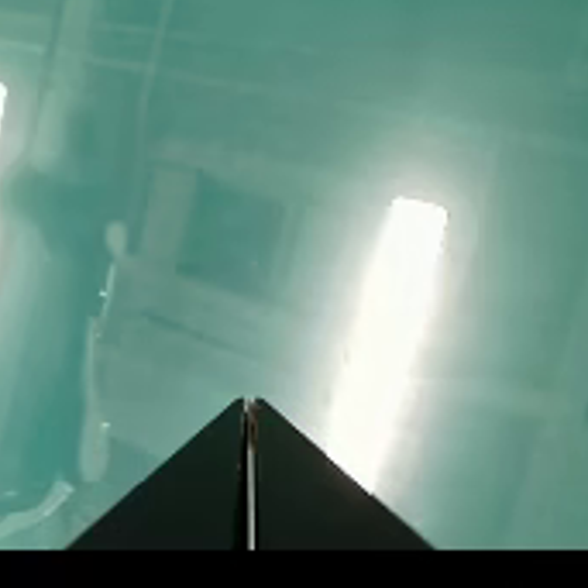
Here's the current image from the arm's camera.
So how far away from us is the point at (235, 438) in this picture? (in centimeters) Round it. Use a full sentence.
In camera coordinates, the point at (235, 438) has a depth of 14cm.

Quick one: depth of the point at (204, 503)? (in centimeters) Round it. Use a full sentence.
By my estimate, the point at (204, 503) is 12cm from the camera.

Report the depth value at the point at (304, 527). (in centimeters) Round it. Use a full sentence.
The camera sees the point at (304, 527) at a depth of 11cm.

